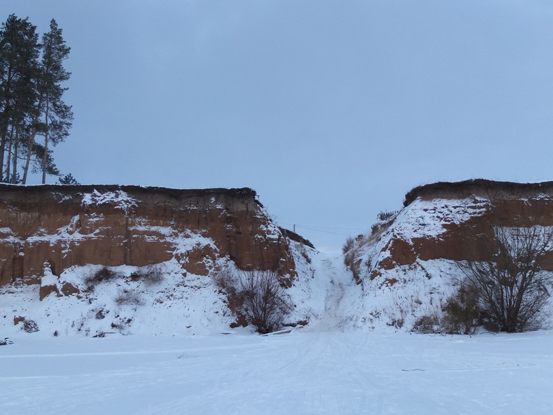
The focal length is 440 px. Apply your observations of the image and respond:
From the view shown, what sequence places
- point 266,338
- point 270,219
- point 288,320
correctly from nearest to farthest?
point 266,338
point 288,320
point 270,219

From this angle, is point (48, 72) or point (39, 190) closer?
point (39, 190)

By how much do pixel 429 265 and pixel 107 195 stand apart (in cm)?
1898

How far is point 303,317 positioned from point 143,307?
8701mm

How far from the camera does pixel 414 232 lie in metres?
26.0

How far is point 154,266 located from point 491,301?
17089 millimetres

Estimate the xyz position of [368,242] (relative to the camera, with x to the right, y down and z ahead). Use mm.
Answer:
(6866, 2667, 34256)

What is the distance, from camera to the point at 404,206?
97.7ft

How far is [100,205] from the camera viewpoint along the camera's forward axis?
1009 inches

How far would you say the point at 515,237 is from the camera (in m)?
21.2

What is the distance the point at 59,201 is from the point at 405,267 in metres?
20.5

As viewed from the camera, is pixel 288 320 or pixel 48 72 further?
pixel 48 72

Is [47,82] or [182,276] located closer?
[182,276]

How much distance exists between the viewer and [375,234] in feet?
117

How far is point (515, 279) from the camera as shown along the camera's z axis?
65.4 feet

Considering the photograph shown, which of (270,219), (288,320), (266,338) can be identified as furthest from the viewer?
(270,219)

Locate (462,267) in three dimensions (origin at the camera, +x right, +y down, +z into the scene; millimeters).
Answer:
(9199, 3017, 23042)

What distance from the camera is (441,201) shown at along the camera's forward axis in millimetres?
27146

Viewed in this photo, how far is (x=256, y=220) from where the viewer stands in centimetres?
2797

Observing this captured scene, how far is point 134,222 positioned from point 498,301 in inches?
758

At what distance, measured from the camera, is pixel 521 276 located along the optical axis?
814 inches

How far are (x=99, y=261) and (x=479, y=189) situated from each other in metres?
22.5

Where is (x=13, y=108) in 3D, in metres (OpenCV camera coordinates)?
(-18.00, -6.81, 28.64)
